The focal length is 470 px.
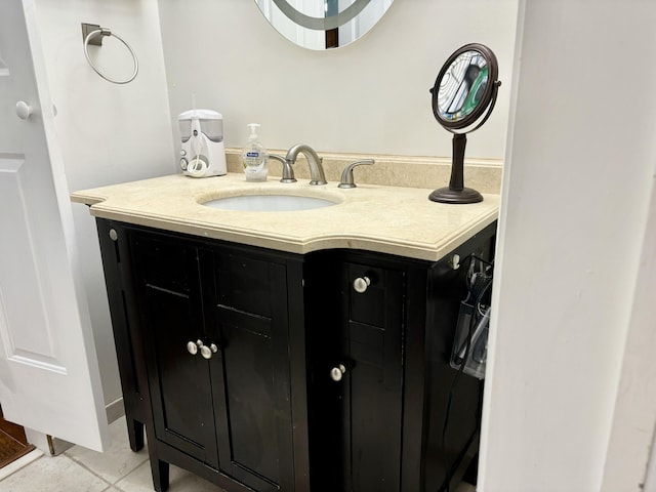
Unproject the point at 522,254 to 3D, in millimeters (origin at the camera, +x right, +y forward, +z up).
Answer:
(134, 322, -6)

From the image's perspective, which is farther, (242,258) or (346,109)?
(346,109)

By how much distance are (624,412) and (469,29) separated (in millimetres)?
1106

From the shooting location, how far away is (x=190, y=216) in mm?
1016

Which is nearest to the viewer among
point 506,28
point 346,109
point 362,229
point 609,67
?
point 609,67

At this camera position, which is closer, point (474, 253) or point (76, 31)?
point (474, 253)

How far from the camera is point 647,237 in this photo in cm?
27

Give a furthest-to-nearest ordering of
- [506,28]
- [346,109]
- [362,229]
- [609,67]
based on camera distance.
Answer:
[346,109] → [506,28] → [362,229] → [609,67]

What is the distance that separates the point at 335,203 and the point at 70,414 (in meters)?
1.00

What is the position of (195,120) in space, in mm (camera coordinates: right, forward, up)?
(-427, 1499, 404)

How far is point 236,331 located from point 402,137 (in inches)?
28.3

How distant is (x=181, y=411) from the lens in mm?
1217

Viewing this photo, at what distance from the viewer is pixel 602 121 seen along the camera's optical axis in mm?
273

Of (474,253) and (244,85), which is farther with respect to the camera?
(244,85)

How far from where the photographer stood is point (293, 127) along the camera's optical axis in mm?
1530

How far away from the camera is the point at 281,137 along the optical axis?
1.56 metres

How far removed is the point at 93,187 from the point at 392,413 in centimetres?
121

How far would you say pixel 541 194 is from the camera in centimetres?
30

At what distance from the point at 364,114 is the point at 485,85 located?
1.49ft

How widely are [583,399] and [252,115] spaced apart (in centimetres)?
146

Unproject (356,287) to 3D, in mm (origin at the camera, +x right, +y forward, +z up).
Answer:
(54, 895, -80)

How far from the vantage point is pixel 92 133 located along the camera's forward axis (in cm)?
153

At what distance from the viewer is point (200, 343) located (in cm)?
110
